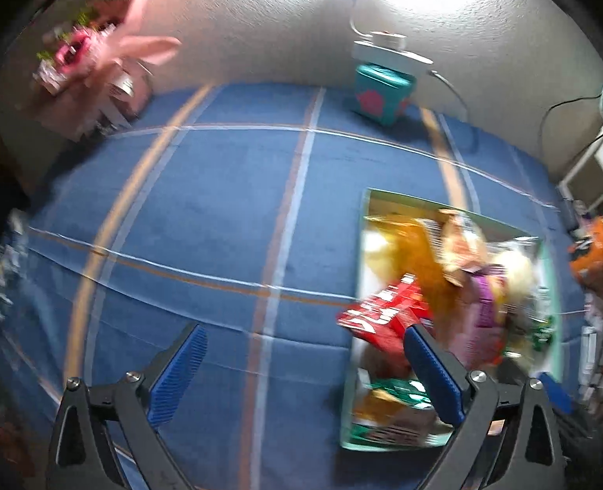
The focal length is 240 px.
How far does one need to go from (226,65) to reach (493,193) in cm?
50.8

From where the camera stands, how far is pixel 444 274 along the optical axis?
0.163 m

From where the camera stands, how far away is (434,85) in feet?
1.053

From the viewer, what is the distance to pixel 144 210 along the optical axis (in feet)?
0.802

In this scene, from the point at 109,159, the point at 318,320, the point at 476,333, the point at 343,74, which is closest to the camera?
the point at 476,333

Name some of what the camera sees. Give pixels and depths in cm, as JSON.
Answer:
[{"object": "tray", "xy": [360, 239], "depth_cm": 22.0}]

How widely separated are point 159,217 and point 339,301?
0.699ft

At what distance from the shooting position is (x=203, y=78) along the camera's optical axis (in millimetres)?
370

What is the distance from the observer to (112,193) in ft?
0.853

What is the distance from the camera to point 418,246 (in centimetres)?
17.8

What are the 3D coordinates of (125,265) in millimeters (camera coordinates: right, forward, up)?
(-193, 212, -20)

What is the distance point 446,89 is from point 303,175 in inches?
13.61

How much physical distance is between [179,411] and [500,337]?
0.873 feet

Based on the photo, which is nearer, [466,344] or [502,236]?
[466,344]

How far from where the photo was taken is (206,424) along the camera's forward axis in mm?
148

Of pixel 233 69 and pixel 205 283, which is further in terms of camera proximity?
pixel 233 69

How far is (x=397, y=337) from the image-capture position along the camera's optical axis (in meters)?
0.140

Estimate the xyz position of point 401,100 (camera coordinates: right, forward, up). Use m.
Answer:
(0.140, 0.274, 0.206)
